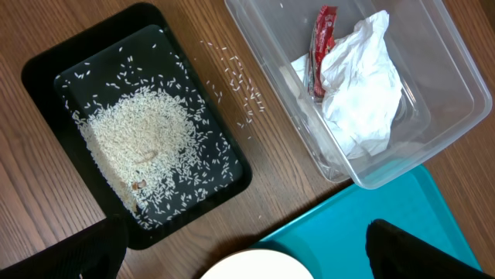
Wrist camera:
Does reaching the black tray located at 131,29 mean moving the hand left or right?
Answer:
left
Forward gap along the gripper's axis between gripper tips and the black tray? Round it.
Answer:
30 cm
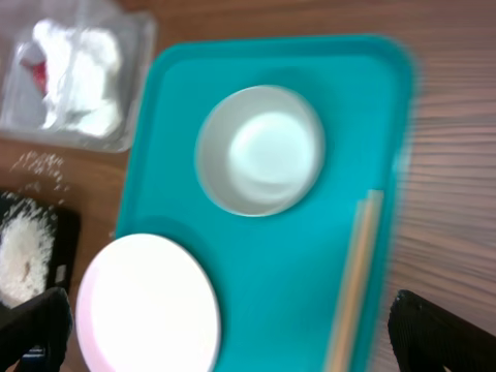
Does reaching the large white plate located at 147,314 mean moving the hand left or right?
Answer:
left
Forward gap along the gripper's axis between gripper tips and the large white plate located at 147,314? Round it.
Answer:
22 cm
